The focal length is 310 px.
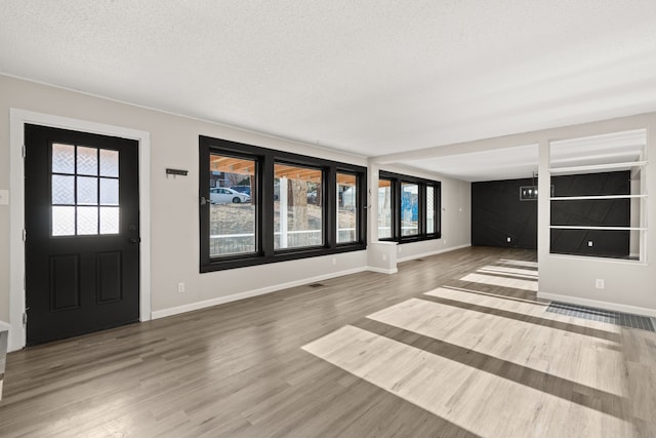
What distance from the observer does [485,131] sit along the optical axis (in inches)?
180

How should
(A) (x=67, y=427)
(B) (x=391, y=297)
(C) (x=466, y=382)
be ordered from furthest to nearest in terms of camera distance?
(B) (x=391, y=297) > (C) (x=466, y=382) > (A) (x=67, y=427)

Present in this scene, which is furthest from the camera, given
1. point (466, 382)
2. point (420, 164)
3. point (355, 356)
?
point (420, 164)

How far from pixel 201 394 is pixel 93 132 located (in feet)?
9.47

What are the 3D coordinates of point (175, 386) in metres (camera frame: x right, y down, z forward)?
(-1.11, 1.22, 2.24)

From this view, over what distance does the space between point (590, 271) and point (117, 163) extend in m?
6.01

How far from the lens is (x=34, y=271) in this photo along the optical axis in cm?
293

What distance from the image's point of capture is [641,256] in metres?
4.03

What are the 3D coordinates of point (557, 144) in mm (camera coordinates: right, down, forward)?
(3772, -1232, 5074)

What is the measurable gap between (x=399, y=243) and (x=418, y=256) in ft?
3.36

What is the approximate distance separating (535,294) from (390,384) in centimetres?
361

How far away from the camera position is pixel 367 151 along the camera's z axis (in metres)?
6.12

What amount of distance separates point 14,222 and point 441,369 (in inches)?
155

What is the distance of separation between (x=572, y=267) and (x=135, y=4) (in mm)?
5459

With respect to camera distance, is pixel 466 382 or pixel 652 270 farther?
pixel 652 270

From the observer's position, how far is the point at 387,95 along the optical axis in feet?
10.6

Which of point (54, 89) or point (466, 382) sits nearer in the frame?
point (466, 382)

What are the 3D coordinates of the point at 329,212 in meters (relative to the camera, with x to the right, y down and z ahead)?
(0.03, -0.12, 6.04)

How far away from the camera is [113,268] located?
11.2 ft

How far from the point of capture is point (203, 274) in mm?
4141

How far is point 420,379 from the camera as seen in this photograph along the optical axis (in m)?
2.32

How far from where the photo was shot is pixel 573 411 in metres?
1.92
